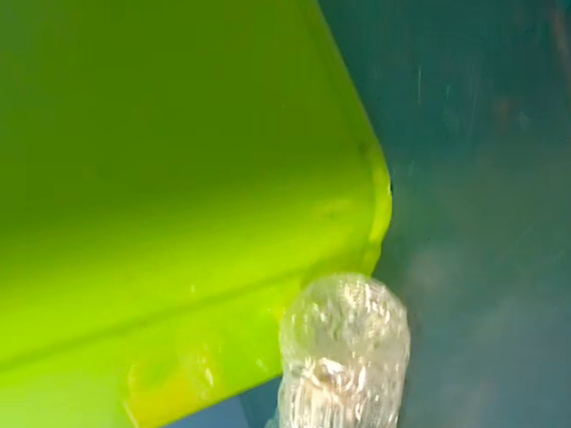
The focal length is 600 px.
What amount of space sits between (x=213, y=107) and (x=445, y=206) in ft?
0.34

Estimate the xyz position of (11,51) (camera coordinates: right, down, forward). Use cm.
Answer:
(-9.3, -5.4, 26.7)

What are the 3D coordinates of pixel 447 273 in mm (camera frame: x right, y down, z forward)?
(68, 23, 245)

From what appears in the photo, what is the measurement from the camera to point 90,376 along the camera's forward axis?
28.7 cm

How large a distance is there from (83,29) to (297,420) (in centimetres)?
18.0

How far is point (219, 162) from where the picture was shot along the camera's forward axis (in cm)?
26.1

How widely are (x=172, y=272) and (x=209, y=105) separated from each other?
67 millimetres

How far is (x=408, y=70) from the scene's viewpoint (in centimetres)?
24.2

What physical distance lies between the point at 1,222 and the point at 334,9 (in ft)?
0.53

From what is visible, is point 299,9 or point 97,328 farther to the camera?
point 299,9

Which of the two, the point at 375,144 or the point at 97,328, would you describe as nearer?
the point at 97,328

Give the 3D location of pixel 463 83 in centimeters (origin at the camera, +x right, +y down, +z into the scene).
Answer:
(6.4, -4.5, 20.8)

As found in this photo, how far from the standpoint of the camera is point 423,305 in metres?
0.27

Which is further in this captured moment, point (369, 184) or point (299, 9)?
point (299, 9)

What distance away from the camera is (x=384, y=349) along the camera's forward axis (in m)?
0.27

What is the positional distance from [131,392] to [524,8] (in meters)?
0.25

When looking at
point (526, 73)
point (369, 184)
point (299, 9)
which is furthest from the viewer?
point (299, 9)

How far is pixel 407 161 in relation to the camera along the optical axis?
260 millimetres

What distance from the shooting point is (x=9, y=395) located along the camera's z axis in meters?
0.27

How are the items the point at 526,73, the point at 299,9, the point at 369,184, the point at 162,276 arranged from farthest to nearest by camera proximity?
the point at 299,9, the point at 369,184, the point at 162,276, the point at 526,73

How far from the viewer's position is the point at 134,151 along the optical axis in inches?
10.09

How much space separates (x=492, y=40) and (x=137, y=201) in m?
0.14

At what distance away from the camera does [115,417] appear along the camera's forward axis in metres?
0.34
